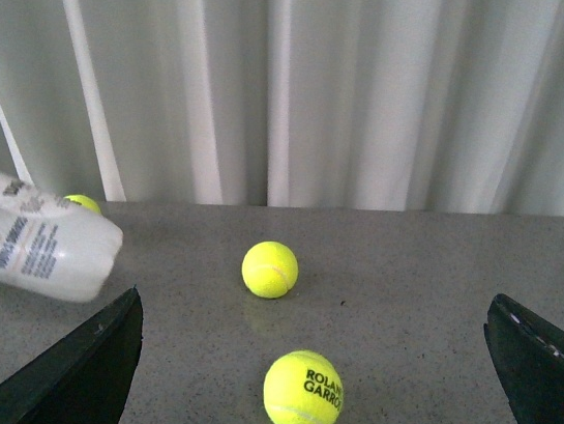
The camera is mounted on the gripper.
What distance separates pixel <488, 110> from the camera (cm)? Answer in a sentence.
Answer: Pixel <488, 110> sits about 63.2cm away.
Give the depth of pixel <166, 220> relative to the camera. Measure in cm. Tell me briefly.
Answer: 67.3cm, roughly.
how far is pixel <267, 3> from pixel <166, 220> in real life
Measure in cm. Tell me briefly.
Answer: approx 36.3cm
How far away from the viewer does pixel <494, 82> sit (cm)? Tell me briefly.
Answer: 60.9cm from the camera.
